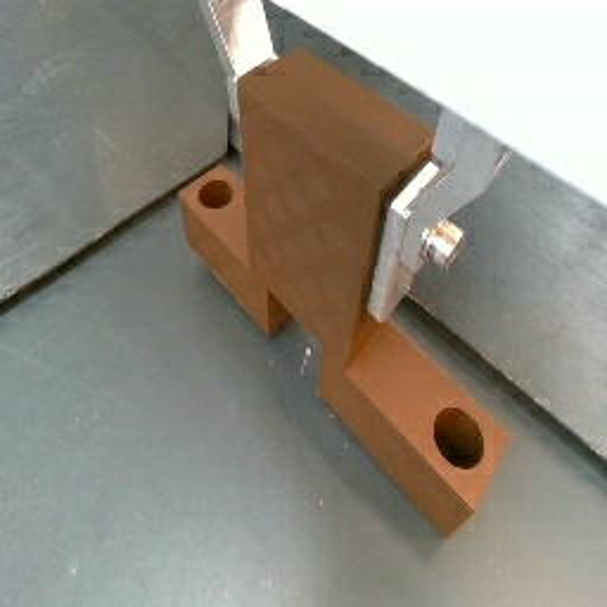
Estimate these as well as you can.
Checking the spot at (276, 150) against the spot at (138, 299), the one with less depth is the spot at (276, 150).
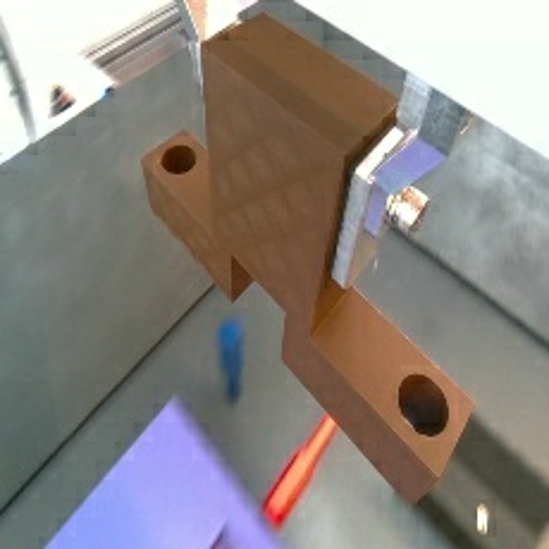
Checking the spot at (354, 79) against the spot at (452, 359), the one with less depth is the spot at (354, 79).
